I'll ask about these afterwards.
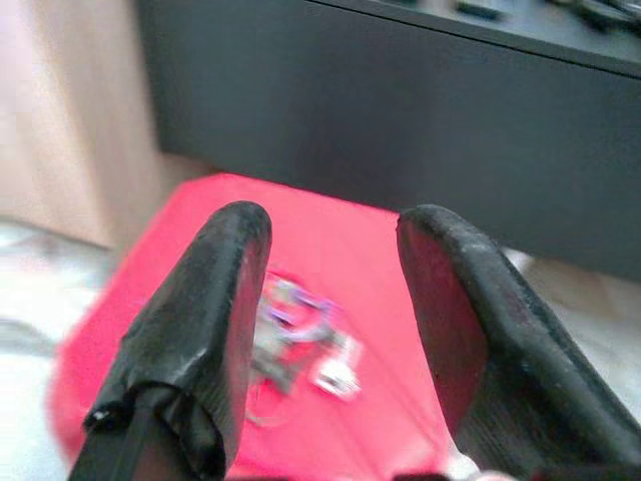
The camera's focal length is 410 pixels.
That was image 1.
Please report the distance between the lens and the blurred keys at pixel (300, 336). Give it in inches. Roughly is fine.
11in
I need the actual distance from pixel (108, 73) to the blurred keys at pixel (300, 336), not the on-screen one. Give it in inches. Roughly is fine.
22in
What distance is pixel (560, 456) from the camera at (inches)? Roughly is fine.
2in
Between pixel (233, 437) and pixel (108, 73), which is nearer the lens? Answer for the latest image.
pixel (233, 437)
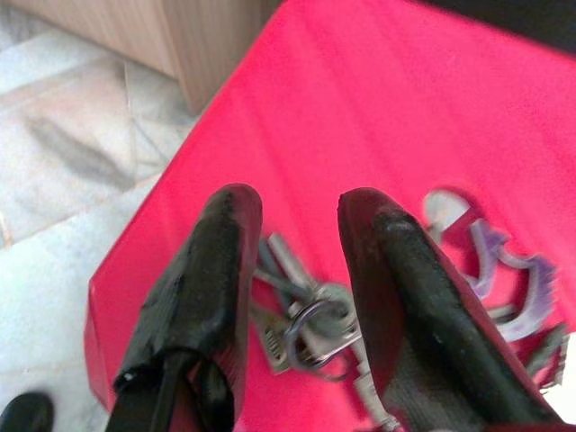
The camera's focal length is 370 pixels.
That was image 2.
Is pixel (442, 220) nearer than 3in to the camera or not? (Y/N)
N
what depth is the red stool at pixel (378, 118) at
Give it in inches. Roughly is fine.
7in
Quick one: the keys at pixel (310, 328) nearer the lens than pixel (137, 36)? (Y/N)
Y
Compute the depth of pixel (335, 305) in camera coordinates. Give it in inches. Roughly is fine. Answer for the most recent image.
5in
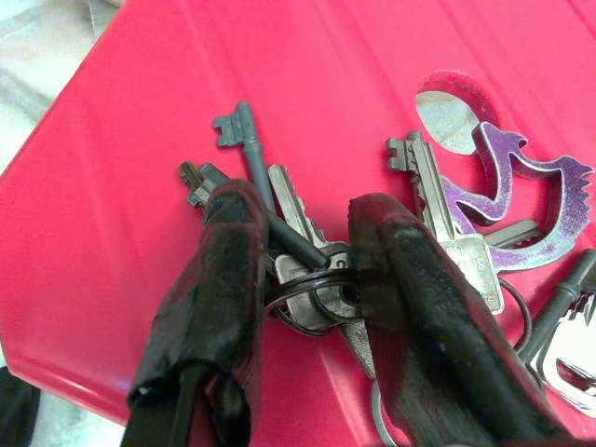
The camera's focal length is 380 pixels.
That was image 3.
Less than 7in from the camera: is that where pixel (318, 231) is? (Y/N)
Y
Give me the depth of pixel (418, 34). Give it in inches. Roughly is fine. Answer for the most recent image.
6in
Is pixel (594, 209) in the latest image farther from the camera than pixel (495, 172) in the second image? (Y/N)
N
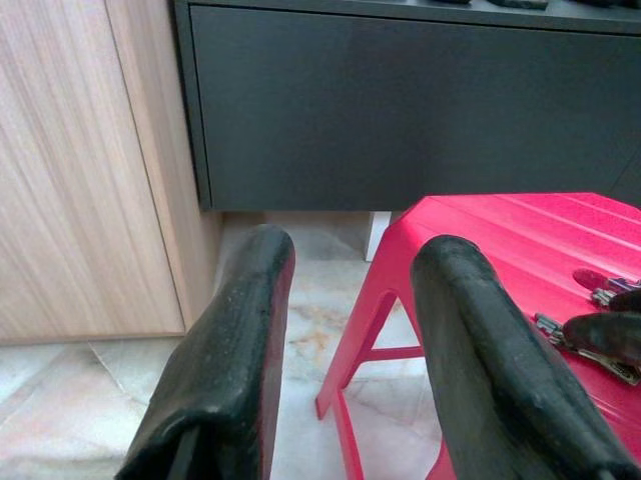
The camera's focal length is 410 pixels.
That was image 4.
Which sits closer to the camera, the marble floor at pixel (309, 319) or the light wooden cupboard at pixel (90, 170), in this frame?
the light wooden cupboard
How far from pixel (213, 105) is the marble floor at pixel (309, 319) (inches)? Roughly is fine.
18in
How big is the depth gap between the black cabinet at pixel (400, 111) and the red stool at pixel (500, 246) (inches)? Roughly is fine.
11in
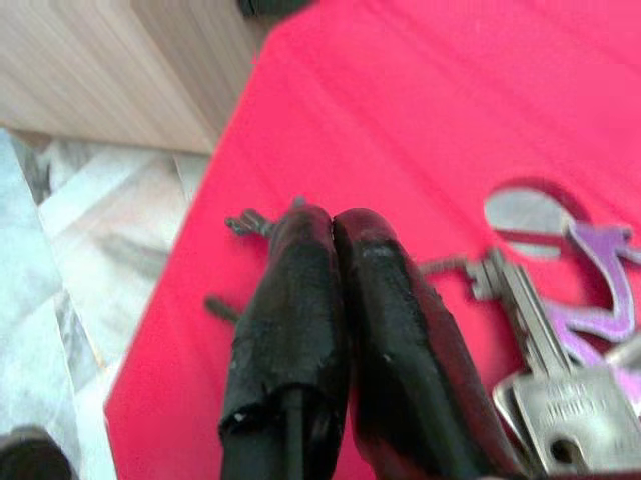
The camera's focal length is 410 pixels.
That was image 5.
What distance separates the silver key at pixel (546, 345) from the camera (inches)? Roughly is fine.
4in
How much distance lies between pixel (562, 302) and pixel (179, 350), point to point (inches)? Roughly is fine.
5in
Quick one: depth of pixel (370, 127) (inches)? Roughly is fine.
6in
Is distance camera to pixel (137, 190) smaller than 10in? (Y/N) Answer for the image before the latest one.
N
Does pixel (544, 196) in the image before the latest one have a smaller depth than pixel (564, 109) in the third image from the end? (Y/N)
N
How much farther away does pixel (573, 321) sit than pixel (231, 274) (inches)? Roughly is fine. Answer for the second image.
3in
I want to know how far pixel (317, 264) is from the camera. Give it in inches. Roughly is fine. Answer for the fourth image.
37in
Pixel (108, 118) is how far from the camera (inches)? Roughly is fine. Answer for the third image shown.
5in
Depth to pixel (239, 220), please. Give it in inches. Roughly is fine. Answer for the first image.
3in
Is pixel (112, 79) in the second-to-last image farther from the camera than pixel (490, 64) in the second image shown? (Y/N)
Y
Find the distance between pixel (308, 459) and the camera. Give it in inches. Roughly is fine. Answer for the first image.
9in
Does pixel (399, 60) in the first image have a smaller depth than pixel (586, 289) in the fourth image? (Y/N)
N
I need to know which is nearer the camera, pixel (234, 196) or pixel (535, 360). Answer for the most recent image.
pixel (535, 360)
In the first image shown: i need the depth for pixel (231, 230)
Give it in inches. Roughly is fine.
3in
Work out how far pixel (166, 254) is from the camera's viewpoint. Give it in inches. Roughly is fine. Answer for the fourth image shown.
22in
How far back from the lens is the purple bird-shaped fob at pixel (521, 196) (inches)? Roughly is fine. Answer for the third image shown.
5in
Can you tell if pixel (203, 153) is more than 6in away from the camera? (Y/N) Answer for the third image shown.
N
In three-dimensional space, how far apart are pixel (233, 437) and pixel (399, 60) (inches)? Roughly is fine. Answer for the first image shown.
23in
